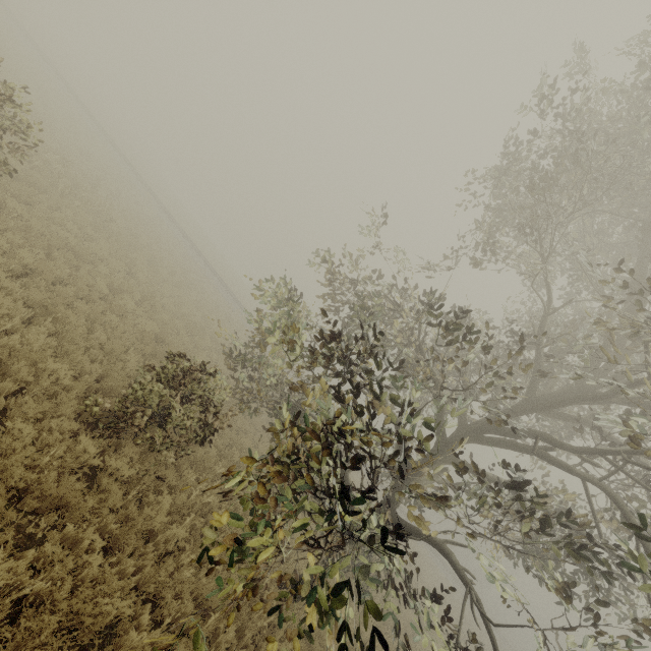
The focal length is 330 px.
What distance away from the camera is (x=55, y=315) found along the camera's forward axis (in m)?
8.30

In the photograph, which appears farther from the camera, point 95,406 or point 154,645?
point 95,406

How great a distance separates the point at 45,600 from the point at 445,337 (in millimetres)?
6982

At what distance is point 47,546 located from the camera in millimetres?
4738

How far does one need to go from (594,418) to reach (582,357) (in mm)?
1715

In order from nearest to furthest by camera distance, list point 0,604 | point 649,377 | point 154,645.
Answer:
1. point 0,604
2. point 154,645
3. point 649,377

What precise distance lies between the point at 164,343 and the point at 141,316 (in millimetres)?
1325

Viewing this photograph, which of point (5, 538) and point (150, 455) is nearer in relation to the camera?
point (5, 538)

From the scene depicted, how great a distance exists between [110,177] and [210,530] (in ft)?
85.3

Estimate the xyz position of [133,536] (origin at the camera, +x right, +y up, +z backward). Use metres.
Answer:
(-3.41, -3.75, -5.79)

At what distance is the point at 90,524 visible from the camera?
548cm

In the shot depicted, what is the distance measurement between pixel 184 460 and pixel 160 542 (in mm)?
2651

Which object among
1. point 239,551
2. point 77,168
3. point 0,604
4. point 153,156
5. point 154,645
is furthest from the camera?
point 153,156

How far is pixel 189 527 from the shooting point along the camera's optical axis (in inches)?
297

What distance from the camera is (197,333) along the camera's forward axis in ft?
53.7

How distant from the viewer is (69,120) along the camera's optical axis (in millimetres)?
22859

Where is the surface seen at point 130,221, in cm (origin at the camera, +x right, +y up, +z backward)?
(-1144, 612, -1911)

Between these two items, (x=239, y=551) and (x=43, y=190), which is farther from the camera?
(x=43, y=190)

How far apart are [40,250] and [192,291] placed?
12352 mm

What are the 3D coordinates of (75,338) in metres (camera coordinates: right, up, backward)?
(-6.13, -0.31, -8.00)

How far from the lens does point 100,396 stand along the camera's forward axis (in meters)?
7.16

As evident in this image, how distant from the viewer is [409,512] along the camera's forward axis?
3.94 m
